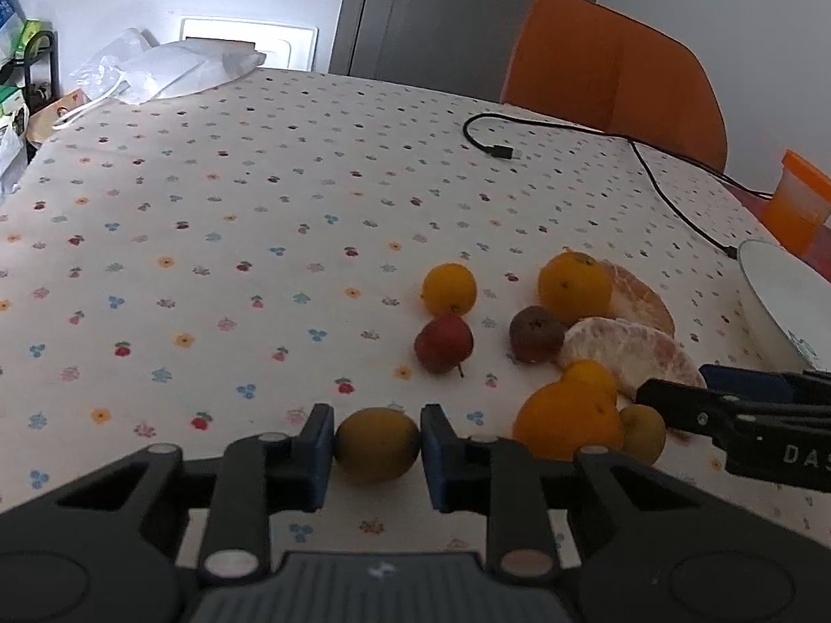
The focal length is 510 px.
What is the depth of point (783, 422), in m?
0.127
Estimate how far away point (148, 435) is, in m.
0.155
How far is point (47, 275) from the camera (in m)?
0.195
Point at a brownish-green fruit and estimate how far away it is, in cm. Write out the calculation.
Pixel: (376, 444)
Edges: (376, 407), (376, 482)
Size in pixels = 482 - 407 = 75 px
Real size ≈ 2.1 cm
Distance from the camera = focal length · real size / size in pixels = 510 · 2.1 / 75 = 14.3 cm
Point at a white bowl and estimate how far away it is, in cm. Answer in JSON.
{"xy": [801, 325], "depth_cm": 31.2}
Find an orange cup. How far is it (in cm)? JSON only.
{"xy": [805, 197], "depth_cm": 42.5}
